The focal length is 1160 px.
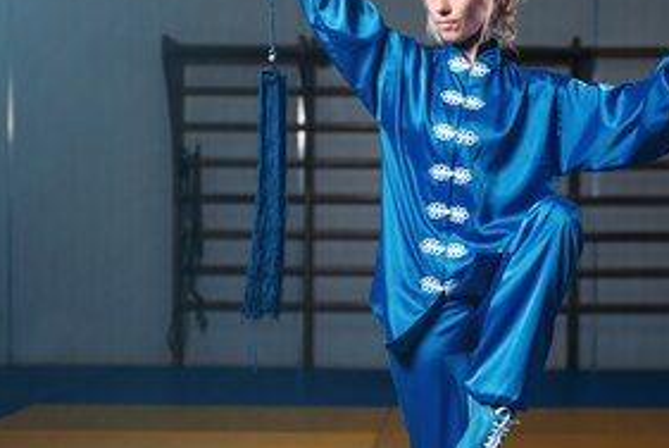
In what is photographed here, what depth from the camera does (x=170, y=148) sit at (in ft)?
23.9

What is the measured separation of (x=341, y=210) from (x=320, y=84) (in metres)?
0.79

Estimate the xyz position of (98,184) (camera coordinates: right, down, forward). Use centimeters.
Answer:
(-144, -24, 734)

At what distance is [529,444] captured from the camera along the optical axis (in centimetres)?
473

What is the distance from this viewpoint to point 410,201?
228cm

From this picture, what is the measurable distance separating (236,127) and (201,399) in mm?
1820

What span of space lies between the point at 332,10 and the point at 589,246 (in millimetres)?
4878

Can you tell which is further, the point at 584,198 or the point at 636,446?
the point at 584,198

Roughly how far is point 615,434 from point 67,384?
3129mm

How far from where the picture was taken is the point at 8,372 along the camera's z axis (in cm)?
703

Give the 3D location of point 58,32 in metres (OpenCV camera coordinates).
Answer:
(-1.69, -1.18, 7.38)

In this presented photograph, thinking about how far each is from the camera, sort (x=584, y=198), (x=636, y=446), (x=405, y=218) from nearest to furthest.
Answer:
(x=405, y=218), (x=636, y=446), (x=584, y=198)

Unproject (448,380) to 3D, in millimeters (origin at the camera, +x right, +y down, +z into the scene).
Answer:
(219, 299, 2204)

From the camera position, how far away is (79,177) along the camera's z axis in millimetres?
7363

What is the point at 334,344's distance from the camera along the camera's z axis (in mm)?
7116

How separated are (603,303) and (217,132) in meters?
2.59

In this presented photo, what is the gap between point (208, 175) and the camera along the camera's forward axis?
7.22 metres

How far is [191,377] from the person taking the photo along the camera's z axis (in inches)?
265

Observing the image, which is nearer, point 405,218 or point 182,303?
point 405,218

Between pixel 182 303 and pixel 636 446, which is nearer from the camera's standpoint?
pixel 636 446

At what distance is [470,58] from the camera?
90.4 inches

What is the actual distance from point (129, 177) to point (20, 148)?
0.70 metres

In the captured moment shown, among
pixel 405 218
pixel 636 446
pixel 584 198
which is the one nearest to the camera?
pixel 405 218
